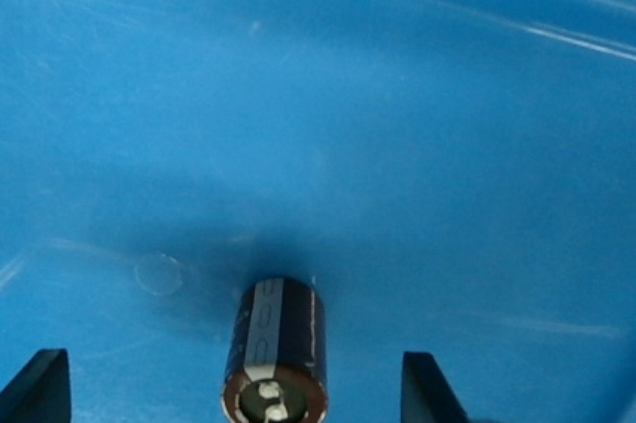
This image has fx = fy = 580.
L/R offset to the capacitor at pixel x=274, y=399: Right 0.4 inches
